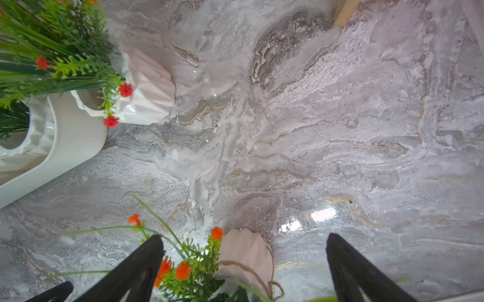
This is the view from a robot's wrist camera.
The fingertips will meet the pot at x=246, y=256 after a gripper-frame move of 3 mm right, 95 mm down and 55 mm forward.
